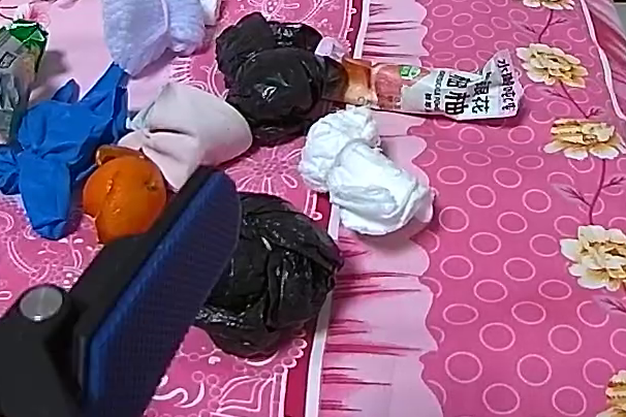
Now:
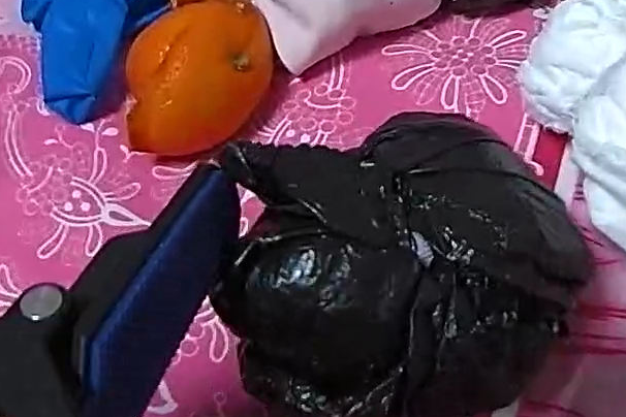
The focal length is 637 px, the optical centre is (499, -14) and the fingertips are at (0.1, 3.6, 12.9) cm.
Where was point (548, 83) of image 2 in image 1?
[312, 166]
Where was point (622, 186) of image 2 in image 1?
[351, 204]
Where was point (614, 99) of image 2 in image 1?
[343, 166]
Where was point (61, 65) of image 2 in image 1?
[39, 206]
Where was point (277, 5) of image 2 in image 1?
[161, 154]
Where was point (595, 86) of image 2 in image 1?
[334, 162]
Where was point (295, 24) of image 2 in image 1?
[174, 162]
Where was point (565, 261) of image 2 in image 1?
[329, 250]
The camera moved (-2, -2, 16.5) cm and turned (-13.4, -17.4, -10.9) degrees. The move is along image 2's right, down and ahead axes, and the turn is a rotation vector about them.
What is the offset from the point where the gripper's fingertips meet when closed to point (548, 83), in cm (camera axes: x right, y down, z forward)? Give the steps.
Match in image 1: (312, 166)
Lens distortion: too large to triangulate
Depth: about 17.3 cm
Right of the camera = (x - centre x) * depth / focal length = (548 - 499) * 17.3 / 637 = 1.3 cm
Down from the camera = (y - centre y) * depth / focal length = (83 - (-14)) * 17.3 / 637 = 2.6 cm
Offset = (right, down, depth) - fingertips = (1.3, 2.6, 17.3) - (0.1, 3.6, 12.9) = (1.2, -1.0, 4.4) cm
Is that point where the fingertips would close? no
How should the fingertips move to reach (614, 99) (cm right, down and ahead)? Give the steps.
Match in image 1: (343, 166)
Lens distortion: too large to triangulate
Depth: about 15.4 cm
Right of the camera = (x - centre x) * depth / focal length = (614 - 499) * 15.4 / 637 = 2.8 cm
Down from the camera = (y - centre y) * depth / focal length = (99 - (-14)) * 15.4 / 637 = 2.7 cm
Offset = (right, down, depth) - fingertips = (2.8, 2.7, 15.4) - (0.1, 3.6, 12.9) = (2.7, -0.9, 2.5) cm
Is that point where the fingertips would close? no
